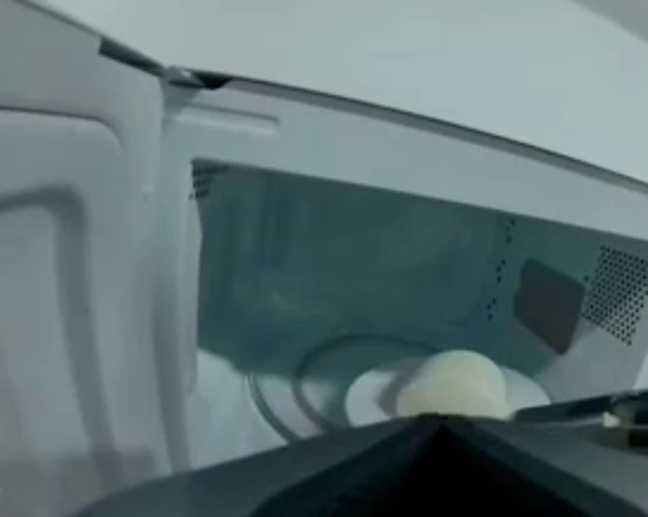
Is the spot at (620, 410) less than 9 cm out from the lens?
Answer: no
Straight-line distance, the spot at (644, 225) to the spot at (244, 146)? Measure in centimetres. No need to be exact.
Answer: about 21 cm
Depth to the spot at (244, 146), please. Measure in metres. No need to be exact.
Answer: about 0.14 m
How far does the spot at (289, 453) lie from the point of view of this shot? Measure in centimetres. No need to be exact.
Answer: about 8 cm
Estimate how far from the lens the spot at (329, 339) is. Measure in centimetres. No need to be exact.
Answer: about 38 cm
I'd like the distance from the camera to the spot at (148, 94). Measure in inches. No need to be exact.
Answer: about 4 in
